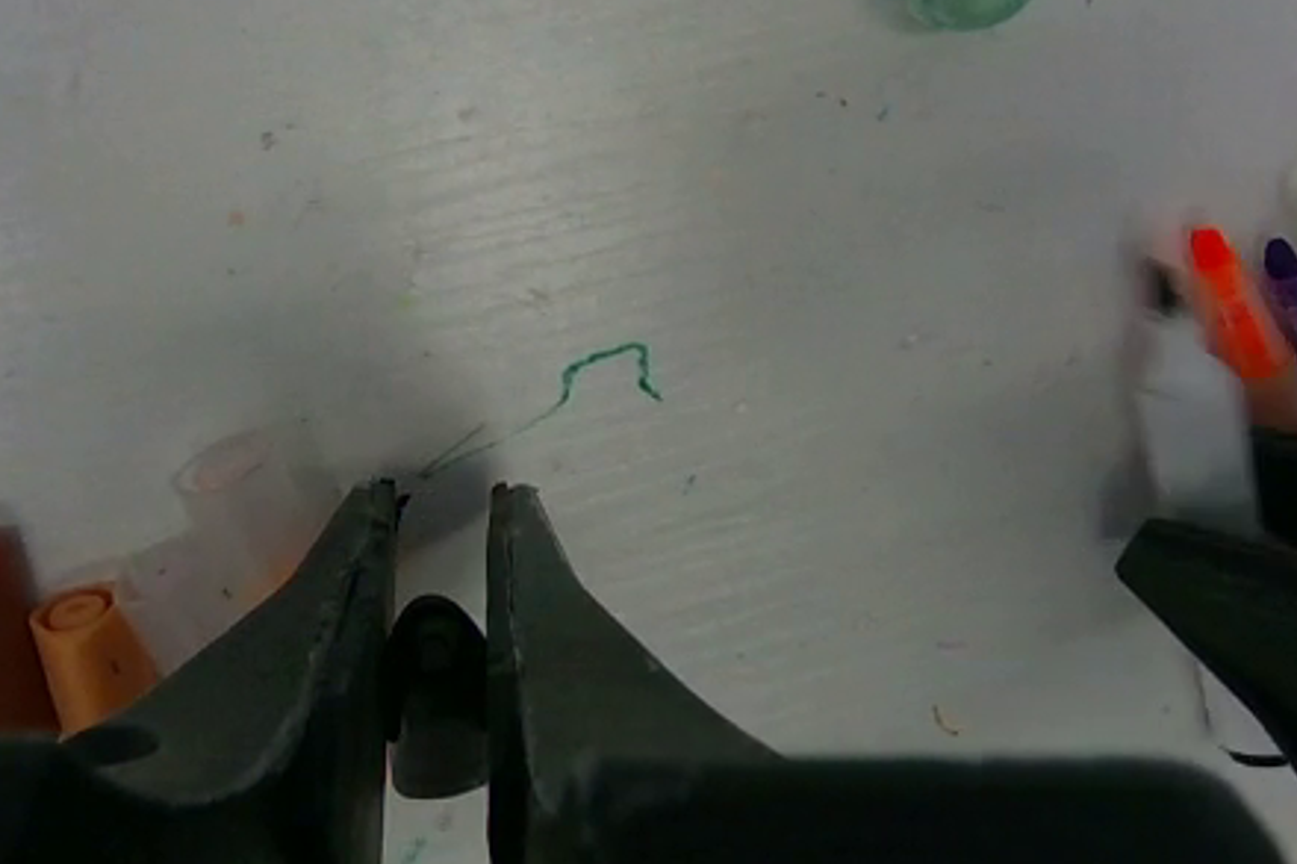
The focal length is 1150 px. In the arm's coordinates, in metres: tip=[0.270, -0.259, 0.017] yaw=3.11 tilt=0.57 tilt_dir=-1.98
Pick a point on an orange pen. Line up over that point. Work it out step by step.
Orange pen: pixel (1239, 328)
Where the gripper would land: (455, 481)
Offset right in the image ≈ 0.121 m
Offset up in the image ≈ 0.014 m
Image right, in the arm's axes = (cos(yaw), sin(yaw)) = (cos(3.11), sin(3.11)) = (-1.000, 0.032)
Image up, in the arm's axes = (-sin(yaw), cos(yaw)) = (-0.032, -1.000)
Move = offset right × image right + offset up × image up = 0.121 × (-1.000, 0.032) + 0.014 × (-0.032, -1.000) = (-0.121, -0.010) m
New position = tip + move = (0.270, -0.259) + (-0.121, -0.010) = (0.149, -0.269) m
Distance to move = √((-0.121)² + (-0.010)²) = 0.121 m
Lined up before the move (within 0.02 m)? 0.121 ≥ 0.02, so no
